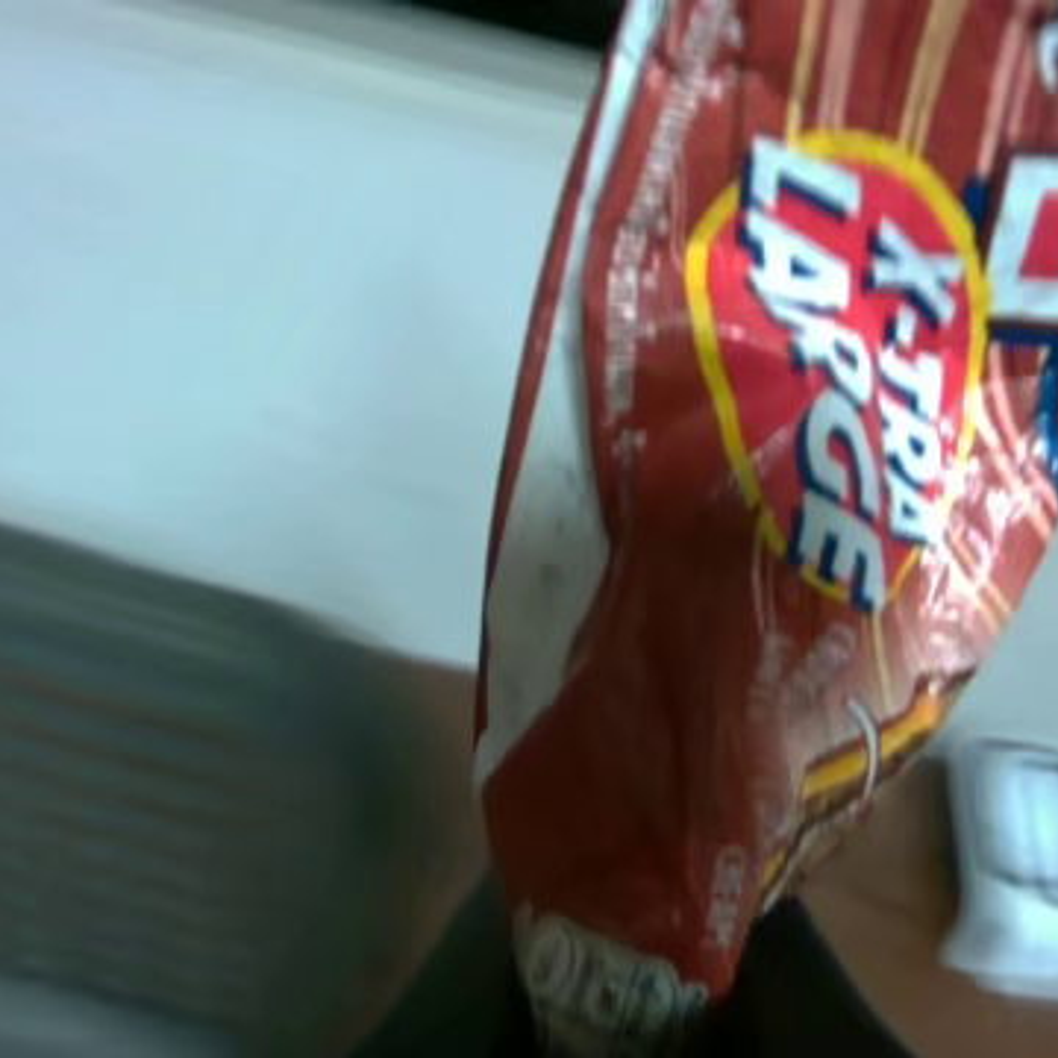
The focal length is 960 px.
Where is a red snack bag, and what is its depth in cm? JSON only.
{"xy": [747, 504], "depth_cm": 7.0}
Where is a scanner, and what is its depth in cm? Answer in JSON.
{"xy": [1044, 871], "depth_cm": 52.2}
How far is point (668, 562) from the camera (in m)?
0.071
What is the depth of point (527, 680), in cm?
7.4
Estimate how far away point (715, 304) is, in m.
0.069
